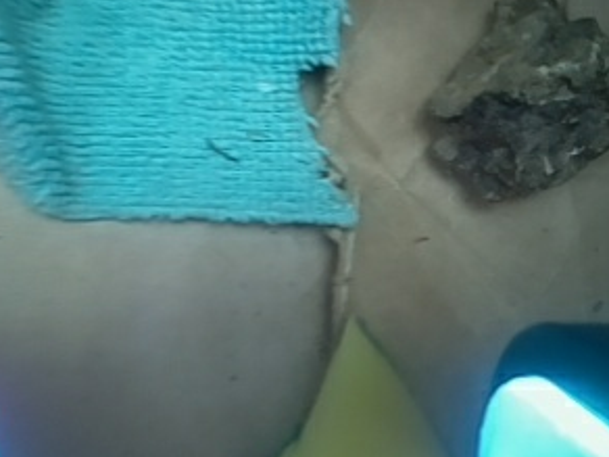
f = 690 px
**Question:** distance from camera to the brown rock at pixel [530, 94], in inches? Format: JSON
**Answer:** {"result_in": 4.8}

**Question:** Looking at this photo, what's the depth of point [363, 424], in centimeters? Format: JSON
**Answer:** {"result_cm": 11.5}

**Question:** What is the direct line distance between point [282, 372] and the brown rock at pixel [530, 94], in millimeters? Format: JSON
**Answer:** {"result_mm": 71}

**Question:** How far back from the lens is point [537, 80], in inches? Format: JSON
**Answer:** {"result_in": 4.8}

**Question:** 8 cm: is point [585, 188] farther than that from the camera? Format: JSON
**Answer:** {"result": true}

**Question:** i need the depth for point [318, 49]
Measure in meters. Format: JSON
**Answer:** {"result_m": 0.124}

